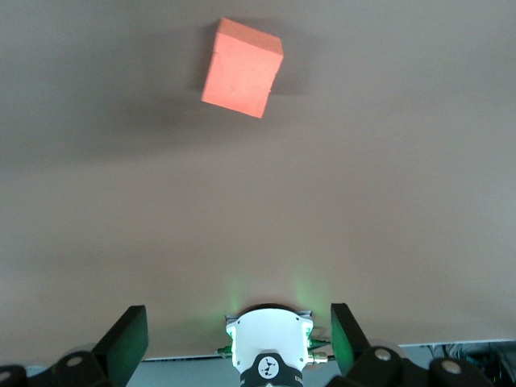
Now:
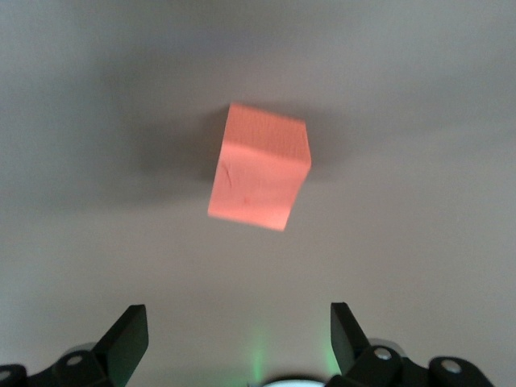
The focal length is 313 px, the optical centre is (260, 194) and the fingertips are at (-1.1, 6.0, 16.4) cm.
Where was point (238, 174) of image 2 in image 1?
[227, 63]
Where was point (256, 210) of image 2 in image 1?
[241, 96]
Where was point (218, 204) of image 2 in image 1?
[211, 91]
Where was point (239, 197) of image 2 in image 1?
[227, 85]
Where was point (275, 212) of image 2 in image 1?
[255, 99]
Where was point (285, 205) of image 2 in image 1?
[263, 92]
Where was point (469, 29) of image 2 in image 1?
out of view
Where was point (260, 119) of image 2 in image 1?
[245, 29]
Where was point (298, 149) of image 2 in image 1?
[274, 48]
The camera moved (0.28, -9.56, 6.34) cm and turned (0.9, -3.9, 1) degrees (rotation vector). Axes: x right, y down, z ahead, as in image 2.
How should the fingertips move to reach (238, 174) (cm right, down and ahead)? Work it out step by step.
Same point in image 1: (227, 63)
Lens distortion: small
Corrected for the turn = (227, 63) rotated by (-0.9, 3.9, -1) degrees = (246, 70)
Parallax in y = 70 − 174 = -104 px
Pixels from centre = 70 − 194 = -124 px
Depth = (focal length × move down − pixels from centre × move ahead) ÷ parallax = (313 × (-9.56) − (-124) × 6.34) ÷ (-104) = (-2992.28 − (-786.16)) ÷ (-104) = -2206.12 ÷ (-104) = 21.2 cm
Right of the camera = (x − centre x) × depth ÷ focal length = (238 − 260) × 21.2 ÷ 313 = -1.5 cm
Down from the camera = (y − centre y) × depth ÷ focal length = (174 − 194) × 21.2 ÷ 313 = -1.4 cm
Offset = (right, down, depth) − fingertips = (-1.5, -1.4, 21.2) − (-1.1, 6.0, 16.4) = (-0.4, -7.4, 4.8) cm
Would the fingertips close on that exact spot? no
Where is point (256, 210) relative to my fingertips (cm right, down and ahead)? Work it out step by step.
Same point in image 1: (241, 96)
Lens distortion: small
Corrected for the turn = (241, 96) rotated by (-0.9, 3.9, -1) degrees = (261, 102)
Parallax in y = 102 − 210 = -108 px
Pixels from centre = 102 − 194 = -92 px
Depth = (focal length × move down − pixels from centre × move ahead) ÷ parallax = (313 × (-9.56) − (-92) × 6.34) ÷ (-108) = (-2992.28 − (-583.28)) ÷ (-108) = -2409 ÷ (-108) = 22.3 cm
Right of the camera = (x − centre x) × depth ÷ focal length = (256 − 260) × 22.3 ÷ 313 = -0.3 cm
Down from the camera = (y − centre y) × depth ÷ focal length = (210 − 194) × 22.3 ÷ 313 = 1.1 cm
Offset = (right, down, depth) − fingertips = (-0.3, 1.1, 22.3) − (-1.1, 6.0, 16.4) = (0.8, -4.9, 5.9) cm
Would the fingertips close on that exact spot? no
